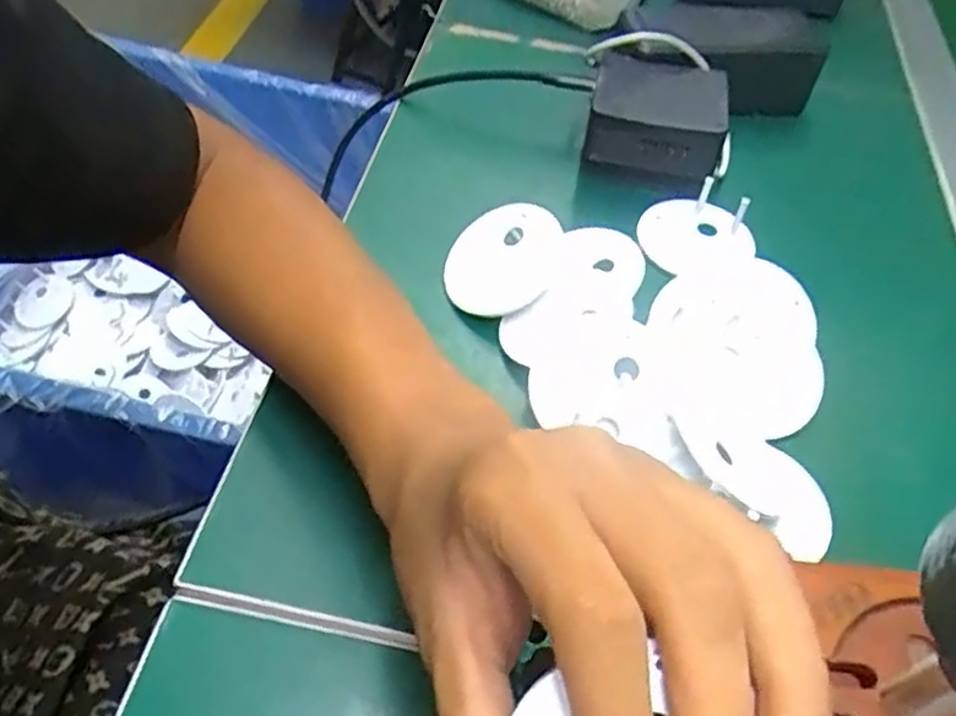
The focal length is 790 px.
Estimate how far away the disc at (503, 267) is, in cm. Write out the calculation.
Edges: (445, 260), (558, 260)
Physical size ≈ 5.5 cm
Size in pixels = 558 - 445 = 113 px
Depth = focal length * physical size / size in pixels = 790 * 5.5 / 113 = 38.5 cm
